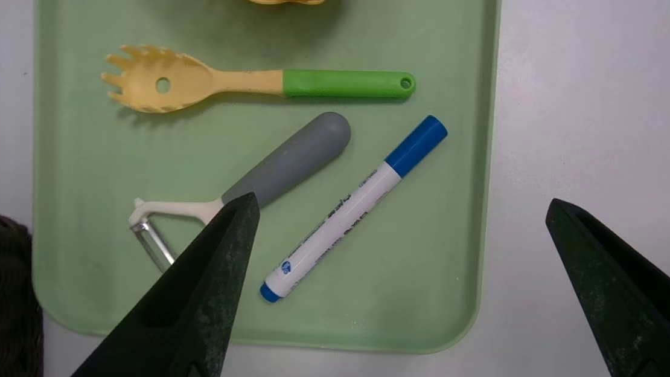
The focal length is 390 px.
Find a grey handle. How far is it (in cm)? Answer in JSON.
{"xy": [311, 148], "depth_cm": 22.3}
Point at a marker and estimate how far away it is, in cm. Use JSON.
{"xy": [429, 132], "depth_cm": 22.5}
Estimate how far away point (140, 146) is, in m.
0.243
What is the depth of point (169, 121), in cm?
24.2
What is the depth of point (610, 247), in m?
0.096
